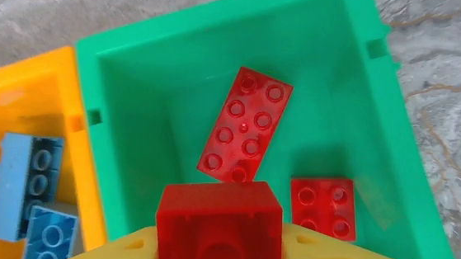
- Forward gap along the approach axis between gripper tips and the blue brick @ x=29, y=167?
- 9.3 centimetres
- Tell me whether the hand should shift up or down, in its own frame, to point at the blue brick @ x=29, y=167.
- Down
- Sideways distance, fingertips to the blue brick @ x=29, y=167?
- Left by 11.4 centimetres
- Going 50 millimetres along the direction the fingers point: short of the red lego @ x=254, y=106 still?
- Yep
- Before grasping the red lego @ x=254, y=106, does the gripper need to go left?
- Nope
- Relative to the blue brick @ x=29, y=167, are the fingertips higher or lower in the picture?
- Lower
